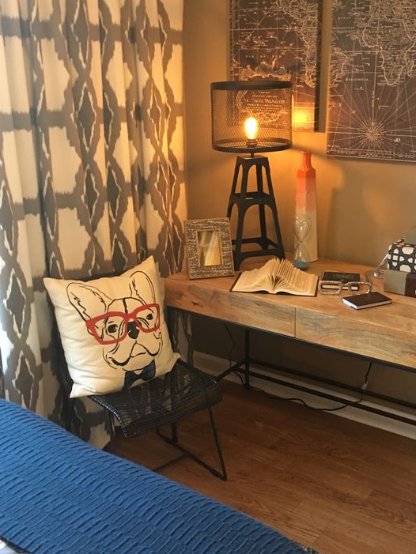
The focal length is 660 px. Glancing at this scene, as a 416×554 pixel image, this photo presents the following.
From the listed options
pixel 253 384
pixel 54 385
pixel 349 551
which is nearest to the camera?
pixel 349 551

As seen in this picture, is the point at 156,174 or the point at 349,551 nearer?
the point at 349,551

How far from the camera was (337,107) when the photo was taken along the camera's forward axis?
261 cm

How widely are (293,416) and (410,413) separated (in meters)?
0.51

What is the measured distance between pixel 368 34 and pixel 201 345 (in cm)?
166

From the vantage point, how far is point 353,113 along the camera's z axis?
2571 millimetres

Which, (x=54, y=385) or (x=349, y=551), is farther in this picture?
(x=54, y=385)

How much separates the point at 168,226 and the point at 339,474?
4.11ft

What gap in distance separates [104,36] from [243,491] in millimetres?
1737

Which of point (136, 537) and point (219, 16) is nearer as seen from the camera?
point (136, 537)

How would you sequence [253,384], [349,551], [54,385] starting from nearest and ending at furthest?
[349,551], [54,385], [253,384]

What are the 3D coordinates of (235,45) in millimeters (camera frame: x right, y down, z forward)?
(117, -987, 2835)

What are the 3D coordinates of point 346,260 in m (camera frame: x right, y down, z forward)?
(0.58, -0.07, 2.76)

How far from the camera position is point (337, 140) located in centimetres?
264

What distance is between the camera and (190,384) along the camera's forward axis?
96.4 inches

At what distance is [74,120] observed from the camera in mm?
2368

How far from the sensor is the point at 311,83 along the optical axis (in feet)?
8.70

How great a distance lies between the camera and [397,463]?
2543 millimetres

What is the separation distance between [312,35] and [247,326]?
1.17 m

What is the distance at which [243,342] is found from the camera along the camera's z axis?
3209 mm

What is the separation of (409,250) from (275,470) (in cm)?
97

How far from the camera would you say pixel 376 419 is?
2.79m

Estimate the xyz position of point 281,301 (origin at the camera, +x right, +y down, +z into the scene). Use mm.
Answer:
(261, 87, 2334)
